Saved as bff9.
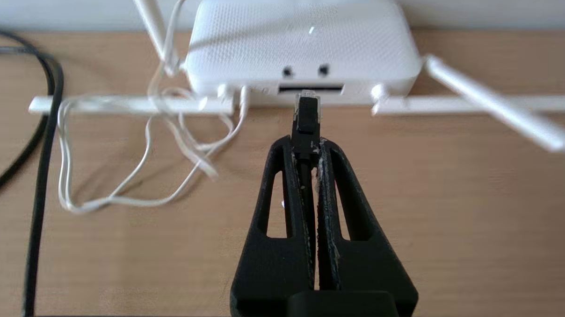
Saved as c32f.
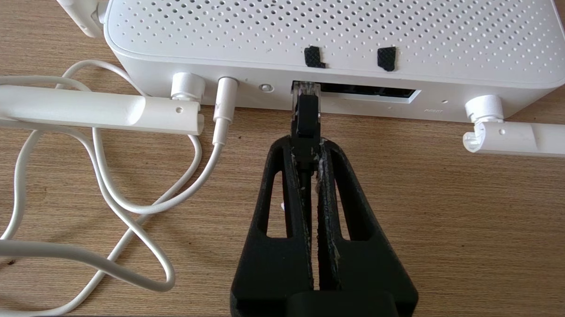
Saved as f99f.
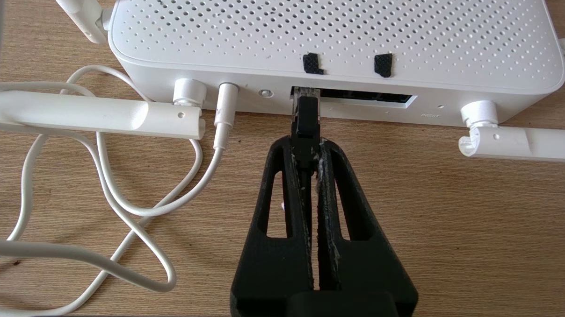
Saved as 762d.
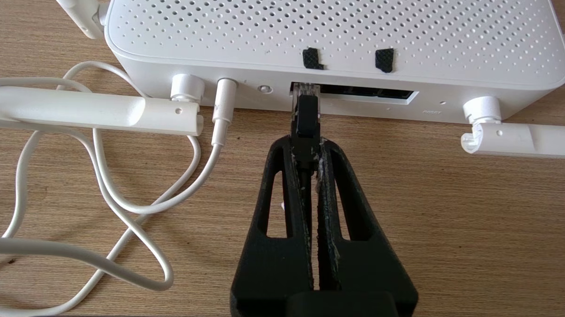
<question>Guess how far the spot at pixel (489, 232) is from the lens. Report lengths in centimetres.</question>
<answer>14.1 centimetres.</answer>
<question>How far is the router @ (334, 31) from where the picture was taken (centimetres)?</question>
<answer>12.8 centimetres.</answer>
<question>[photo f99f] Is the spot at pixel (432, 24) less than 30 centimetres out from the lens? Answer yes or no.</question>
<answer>Yes.</answer>
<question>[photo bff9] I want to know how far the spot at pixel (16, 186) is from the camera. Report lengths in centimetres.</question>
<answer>24.2 centimetres.</answer>
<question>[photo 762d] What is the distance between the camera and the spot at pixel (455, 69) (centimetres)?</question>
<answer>12.8 centimetres.</answer>
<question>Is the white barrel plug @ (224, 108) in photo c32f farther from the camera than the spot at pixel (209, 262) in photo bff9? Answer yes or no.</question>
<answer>No.</answer>
